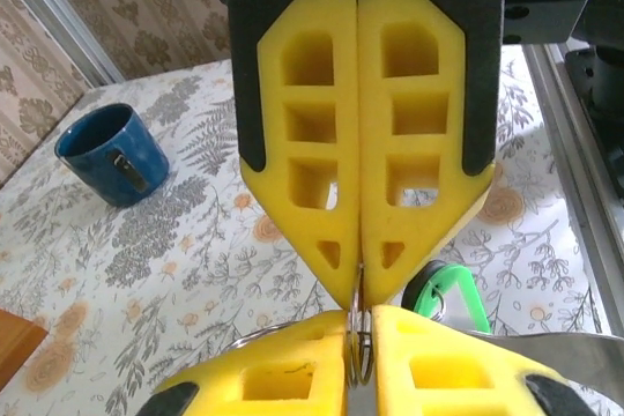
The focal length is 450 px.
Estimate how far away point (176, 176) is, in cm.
52.4
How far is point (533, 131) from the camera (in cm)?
41.6
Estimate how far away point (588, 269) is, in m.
0.309
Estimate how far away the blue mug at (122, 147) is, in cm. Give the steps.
Actual span ≈ 8.4 cm
Edge pixels: (87, 183), (144, 126)
Apparent span = √((144 − 87)² + (183 − 126)²) = 81 px
Distance from the camera = focal length × actual span / apparent span = 450 × 8.4 / 81 = 46.7 cm
